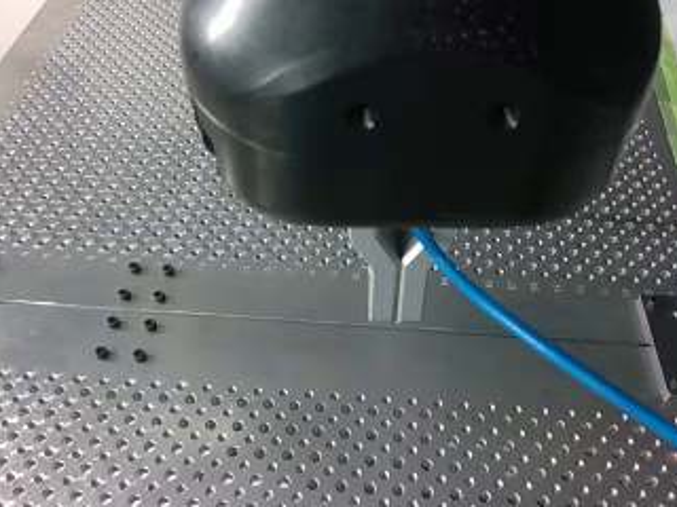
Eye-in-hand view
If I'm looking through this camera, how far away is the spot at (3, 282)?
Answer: 56.7 cm
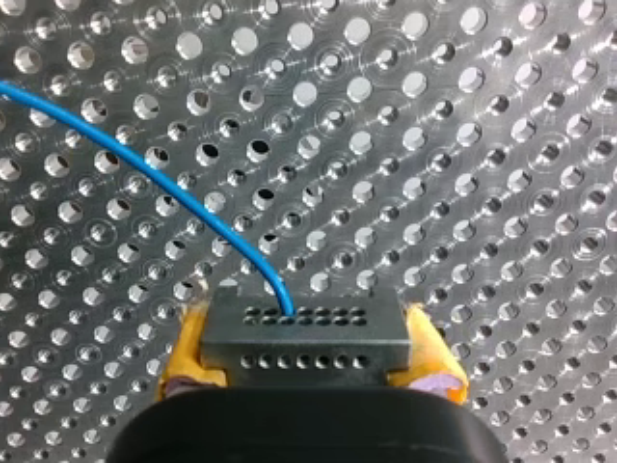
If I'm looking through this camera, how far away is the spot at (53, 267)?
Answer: 24.8 cm
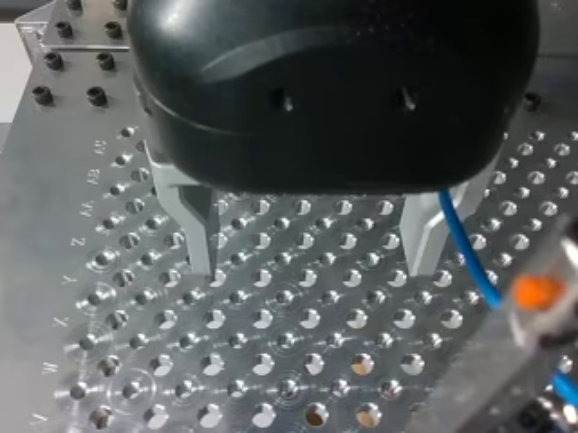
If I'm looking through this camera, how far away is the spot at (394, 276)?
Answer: 24.6 cm
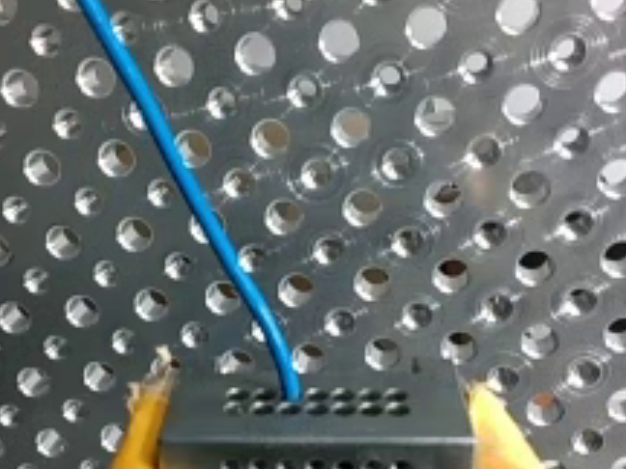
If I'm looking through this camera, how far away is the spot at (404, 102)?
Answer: 20.8 cm
